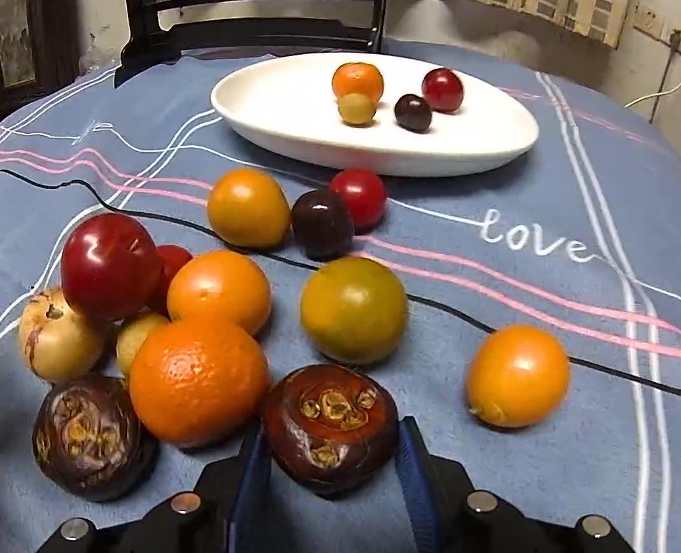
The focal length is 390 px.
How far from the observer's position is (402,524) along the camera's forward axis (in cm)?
10.1

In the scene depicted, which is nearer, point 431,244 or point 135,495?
point 135,495

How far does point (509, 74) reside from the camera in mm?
441

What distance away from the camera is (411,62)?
363mm

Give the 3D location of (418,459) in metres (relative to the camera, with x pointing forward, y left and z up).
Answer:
(0.091, -0.020, -0.046)

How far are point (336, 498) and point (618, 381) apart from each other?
0.431 ft

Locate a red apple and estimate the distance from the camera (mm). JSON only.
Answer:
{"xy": [109, 267], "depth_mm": 115}

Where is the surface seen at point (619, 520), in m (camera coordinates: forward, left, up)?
(0.095, -0.104, -0.085)

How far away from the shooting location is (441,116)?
0.318 metres

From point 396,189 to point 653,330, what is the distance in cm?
16.4

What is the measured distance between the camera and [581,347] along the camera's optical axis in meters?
0.151

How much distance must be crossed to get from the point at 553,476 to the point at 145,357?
0.467ft

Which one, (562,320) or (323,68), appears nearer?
(562,320)

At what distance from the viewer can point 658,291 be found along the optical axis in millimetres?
173

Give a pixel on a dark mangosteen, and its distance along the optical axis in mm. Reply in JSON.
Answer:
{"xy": [332, 427], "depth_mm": 101}

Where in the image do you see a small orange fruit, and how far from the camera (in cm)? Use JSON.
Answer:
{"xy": [520, 376], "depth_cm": 11.5}

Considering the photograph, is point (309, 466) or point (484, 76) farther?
point (484, 76)

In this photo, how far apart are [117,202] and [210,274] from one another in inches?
5.41

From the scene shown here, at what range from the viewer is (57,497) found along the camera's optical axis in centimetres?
9.4

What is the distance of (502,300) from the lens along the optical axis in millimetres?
169

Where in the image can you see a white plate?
(290, 124)
